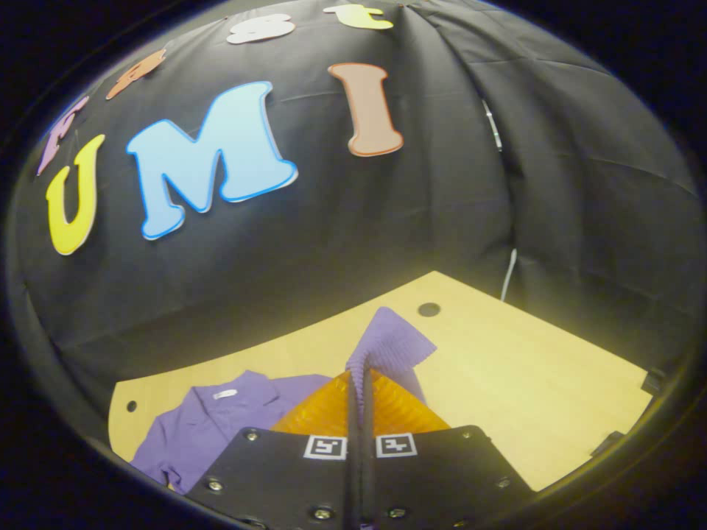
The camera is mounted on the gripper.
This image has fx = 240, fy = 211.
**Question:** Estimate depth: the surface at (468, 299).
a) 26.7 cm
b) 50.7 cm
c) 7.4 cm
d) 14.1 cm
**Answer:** b

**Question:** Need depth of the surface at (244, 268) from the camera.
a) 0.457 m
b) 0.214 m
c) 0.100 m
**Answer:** a

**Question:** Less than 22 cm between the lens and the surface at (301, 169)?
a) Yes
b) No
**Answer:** b

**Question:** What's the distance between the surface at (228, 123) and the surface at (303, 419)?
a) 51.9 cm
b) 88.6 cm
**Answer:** a

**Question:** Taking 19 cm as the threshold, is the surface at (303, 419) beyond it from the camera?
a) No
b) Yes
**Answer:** a

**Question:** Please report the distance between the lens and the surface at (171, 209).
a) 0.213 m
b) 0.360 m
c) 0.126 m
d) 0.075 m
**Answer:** b

